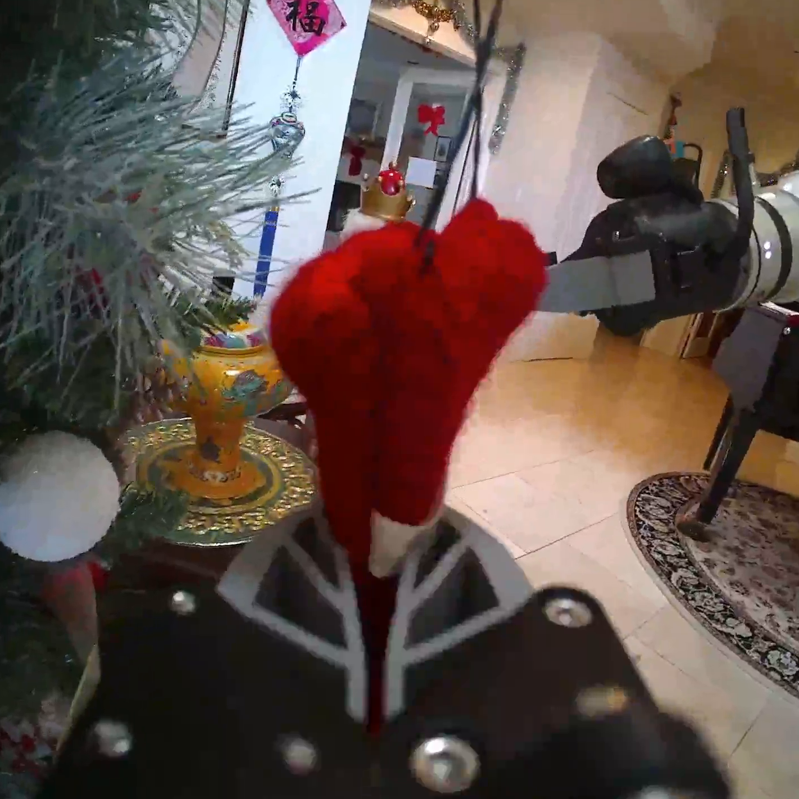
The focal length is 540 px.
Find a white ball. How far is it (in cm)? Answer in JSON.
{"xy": [52, 503], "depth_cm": 25.6}
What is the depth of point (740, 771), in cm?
103.4
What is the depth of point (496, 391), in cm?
338.5
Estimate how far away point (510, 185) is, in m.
3.99
